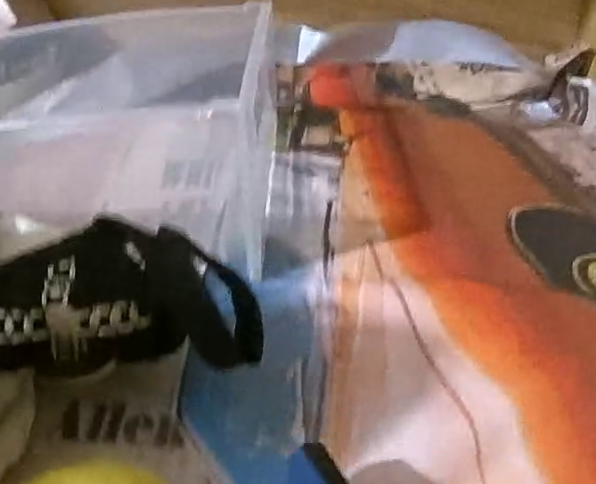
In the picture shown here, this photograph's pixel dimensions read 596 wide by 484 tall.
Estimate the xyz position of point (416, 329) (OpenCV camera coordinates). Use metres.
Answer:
(0.044, 0.030, 0.196)

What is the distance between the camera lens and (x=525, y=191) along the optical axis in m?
0.287

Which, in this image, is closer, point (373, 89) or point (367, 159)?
point (367, 159)

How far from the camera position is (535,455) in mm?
144

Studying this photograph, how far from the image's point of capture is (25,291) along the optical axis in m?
0.124

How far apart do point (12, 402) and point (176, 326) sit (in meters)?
0.058

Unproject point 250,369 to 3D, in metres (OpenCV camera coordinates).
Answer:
(-0.015, 0.042, 0.180)

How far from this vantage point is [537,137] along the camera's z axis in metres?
0.344

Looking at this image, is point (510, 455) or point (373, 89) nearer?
point (510, 455)

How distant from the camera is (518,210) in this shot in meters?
0.272

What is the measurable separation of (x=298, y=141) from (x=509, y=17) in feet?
0.732

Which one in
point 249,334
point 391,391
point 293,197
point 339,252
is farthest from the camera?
point 293,197

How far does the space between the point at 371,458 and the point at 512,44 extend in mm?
375

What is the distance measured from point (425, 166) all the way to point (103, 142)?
183 millimetres

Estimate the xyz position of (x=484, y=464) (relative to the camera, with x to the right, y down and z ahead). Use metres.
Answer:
(0.056, 0.059, 0.142)

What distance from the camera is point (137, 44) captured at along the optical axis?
12.78 inches

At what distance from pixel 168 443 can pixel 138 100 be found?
0.272m

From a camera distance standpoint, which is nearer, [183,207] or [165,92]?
[183,207]

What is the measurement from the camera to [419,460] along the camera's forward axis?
144 millimetres

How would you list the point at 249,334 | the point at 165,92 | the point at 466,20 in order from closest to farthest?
1. the point at 249,334
2. the point at 165,92
3. the point at 466,20

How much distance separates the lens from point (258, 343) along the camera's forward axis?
141 mm

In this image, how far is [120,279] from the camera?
0.131 m

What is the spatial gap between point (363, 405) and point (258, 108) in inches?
4.45
